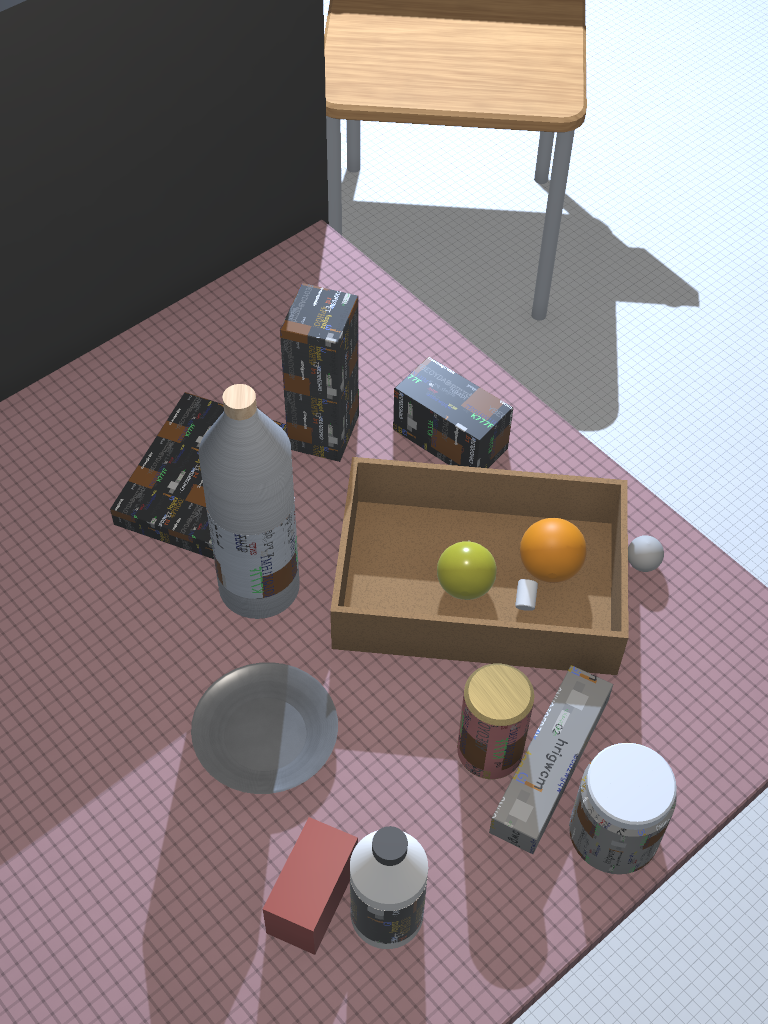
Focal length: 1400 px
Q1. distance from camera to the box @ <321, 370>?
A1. Somewhere near 150 centimeters.

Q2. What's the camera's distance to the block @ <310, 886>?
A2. Depth: 125 centimeters.

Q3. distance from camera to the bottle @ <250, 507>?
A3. Looks like 133 centimeters.

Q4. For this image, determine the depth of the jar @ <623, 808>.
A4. Close to 124 centimeters.

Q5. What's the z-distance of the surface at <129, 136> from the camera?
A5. About 153 centimeters.

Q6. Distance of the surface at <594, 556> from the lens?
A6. About 154 centimeters from the camera.

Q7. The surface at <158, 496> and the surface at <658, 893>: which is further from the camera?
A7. The surface at <658, 893>.

